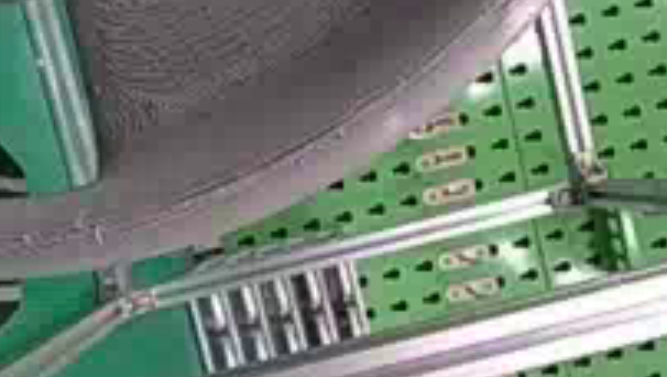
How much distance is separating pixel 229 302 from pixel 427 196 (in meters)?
0.34

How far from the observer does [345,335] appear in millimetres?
916

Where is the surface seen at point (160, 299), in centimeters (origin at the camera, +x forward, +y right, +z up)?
(61.4, -15.2, -9.7)

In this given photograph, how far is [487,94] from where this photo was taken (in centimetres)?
106.8

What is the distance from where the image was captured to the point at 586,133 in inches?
24.13

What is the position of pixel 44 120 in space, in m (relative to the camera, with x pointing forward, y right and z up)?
(0.598, -0.245, 0.057)

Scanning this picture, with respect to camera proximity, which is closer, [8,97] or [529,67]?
[8,97]

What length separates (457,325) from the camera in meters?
0.24

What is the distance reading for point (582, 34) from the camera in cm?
106.8

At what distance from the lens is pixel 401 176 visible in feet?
3.50

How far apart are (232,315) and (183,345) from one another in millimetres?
78

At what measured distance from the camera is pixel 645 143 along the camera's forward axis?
1073 millimetres

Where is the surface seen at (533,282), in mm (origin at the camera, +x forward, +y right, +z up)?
(1075, 298, -143)

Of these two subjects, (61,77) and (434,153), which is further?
(434,153)

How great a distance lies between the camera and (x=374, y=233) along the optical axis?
2.033ft

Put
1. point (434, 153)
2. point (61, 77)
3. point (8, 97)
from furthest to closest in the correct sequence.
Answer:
point (434, 153), point (61, 77), point (8, 97)

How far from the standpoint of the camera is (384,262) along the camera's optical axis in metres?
1.07

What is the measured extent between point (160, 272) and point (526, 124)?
1.913ft

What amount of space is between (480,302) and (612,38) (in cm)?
43.2

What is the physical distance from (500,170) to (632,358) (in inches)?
13.93

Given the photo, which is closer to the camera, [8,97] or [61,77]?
[8,97]

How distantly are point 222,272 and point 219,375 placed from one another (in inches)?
15.19

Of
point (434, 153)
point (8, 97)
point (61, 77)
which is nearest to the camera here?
point (8, 97)
